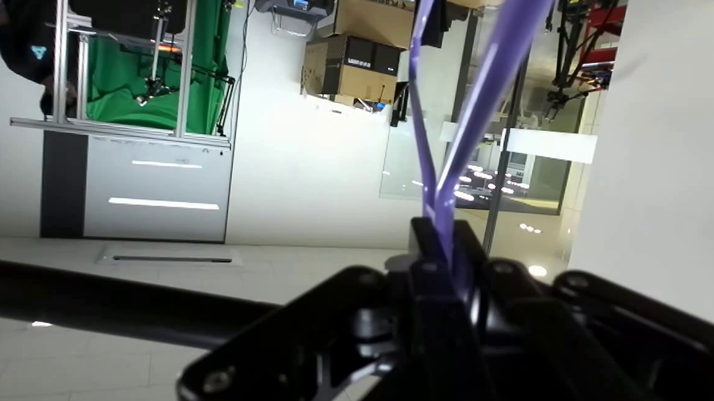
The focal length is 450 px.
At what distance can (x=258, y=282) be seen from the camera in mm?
3595

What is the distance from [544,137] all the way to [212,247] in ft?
10.27

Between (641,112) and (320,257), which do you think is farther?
(320,257)

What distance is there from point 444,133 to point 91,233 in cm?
348.8

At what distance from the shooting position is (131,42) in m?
2.43

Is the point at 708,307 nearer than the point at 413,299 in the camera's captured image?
No

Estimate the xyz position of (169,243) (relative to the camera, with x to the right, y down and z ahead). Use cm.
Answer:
(-171.5, 39.6, 415.6)

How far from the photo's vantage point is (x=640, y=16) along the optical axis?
188.5 centimetres

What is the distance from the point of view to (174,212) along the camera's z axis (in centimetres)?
410.6

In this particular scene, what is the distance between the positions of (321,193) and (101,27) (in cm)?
255.1

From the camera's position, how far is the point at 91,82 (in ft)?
11.80

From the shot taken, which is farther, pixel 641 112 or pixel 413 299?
pixel 641 112

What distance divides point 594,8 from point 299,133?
2.58 metres

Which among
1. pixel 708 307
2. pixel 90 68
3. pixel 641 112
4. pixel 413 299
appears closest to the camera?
pixel 413 299

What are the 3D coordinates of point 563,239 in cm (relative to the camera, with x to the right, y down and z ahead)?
(205.5, 39.3, 448.5)

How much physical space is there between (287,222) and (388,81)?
1.68m

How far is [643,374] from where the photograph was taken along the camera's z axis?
0.10 meters

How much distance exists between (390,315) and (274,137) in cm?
421.4

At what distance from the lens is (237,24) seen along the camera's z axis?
149.41 inches

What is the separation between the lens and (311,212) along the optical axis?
4501 mm

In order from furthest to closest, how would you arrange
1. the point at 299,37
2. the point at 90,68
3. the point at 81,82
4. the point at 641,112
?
the point at 299,37 > the point at 90,68 > the point at 81,82 > the point at 641,112

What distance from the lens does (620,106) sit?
1975 mm

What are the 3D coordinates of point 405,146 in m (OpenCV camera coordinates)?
(0.499, -0.560, 4.659)
